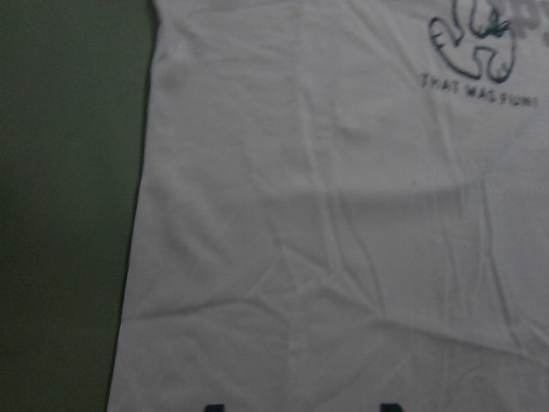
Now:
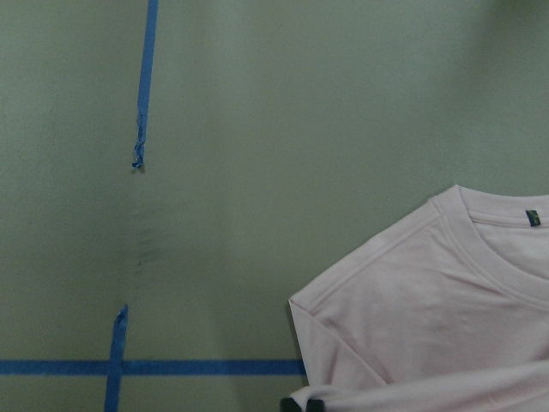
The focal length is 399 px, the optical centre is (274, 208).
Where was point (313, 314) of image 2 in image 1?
out of view
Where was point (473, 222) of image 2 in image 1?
out of view
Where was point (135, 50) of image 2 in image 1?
out of view
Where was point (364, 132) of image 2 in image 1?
out of view
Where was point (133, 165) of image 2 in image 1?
out of view
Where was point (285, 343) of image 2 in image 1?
out of view
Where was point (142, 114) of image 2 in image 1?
out of view
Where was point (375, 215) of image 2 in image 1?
out of view
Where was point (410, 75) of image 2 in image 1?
out of view
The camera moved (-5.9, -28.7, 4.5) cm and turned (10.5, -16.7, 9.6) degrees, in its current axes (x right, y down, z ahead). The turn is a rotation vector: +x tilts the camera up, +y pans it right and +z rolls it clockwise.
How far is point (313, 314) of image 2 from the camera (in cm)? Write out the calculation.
In image 1: out of view, so can't triangulate
Depth ~ 28.4 cm
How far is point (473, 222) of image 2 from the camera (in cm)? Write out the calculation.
In image 1: out of view, so can't triangulate
Depth ~ 30.0 cm
